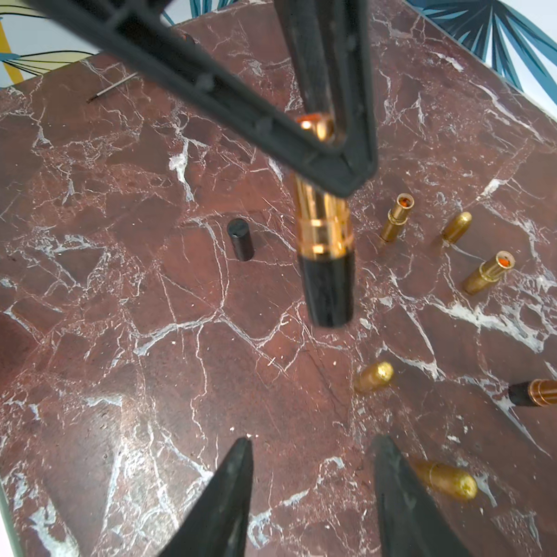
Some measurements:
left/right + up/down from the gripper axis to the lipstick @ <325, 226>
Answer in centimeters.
right: 0.3 cm / up: 5.7 cm

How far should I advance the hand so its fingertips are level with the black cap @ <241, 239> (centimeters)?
roughly 21.3 cm

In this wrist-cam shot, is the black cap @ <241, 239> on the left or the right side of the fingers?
left

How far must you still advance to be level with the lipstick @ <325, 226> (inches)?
roughly 1.2 in

